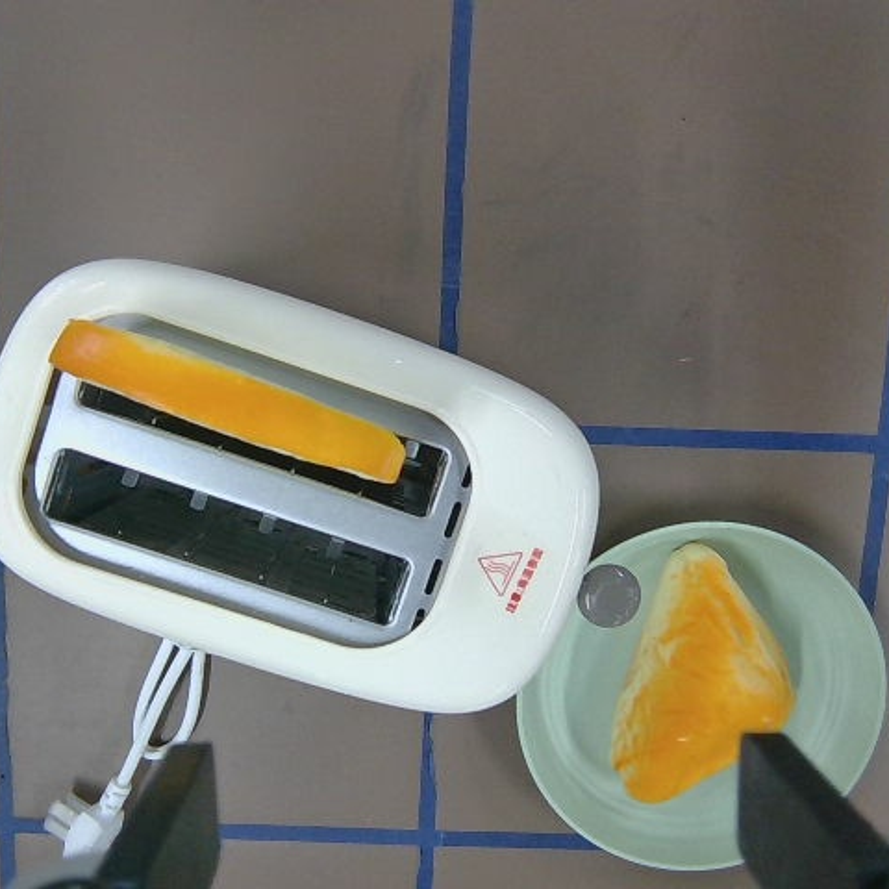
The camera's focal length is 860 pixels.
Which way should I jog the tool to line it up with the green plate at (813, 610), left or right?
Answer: right
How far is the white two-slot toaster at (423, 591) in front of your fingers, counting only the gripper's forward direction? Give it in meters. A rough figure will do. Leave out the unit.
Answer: 0.15
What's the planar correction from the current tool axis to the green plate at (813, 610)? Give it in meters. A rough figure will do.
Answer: right 0.21, down 0.06
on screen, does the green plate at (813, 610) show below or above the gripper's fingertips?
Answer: Above.
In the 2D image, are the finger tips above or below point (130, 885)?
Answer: Above.
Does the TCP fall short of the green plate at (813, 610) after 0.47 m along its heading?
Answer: No.
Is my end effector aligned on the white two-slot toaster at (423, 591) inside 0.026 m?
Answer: Yes.
